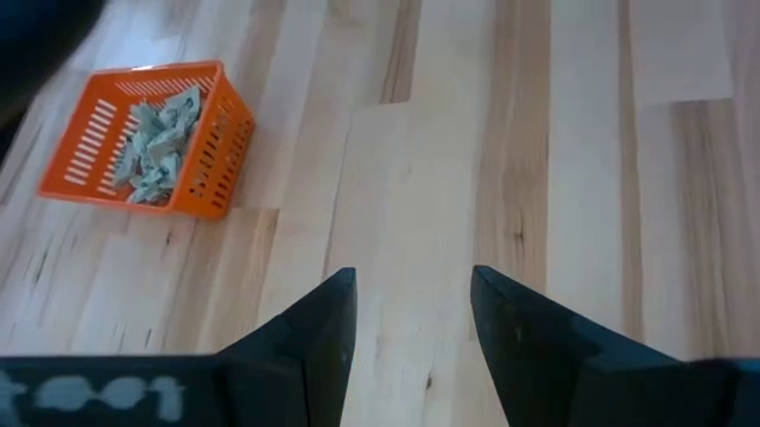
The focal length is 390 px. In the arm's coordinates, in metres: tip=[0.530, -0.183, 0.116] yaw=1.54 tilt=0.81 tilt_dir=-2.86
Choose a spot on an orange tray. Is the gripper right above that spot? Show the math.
Orange tray: at (77, 177)
Where the gripper would land: (467, 331)
Gap right in the image ≈ -0.301 m
Gap up in the image ≈ 0.131 m
Image right, in the arm's axes = (cos(yaw), sin(yaw)) = (cos(1.54), sin(1.54)) = (0.031, 1.000)
Image up, in the arm's axes = (-sin(yaw), cos(yaw)) = (-1.000, 0.031)
Move = gap right × image right + gap up × image up = -0.301 × (0.031, 1.000) + 0.131 × (-1.000, 0.031) = (-0.140, -0.297) m
Target = tip + move = (0.530, -0.183) + (-0.140, -0.297) = (0.390, -0.480) m
Length of the move = √((-0.140)² + (-0.297)²) = 0.328 m
Lined up (within 0.02 m)? 0.328 ≥ 0.02, so no
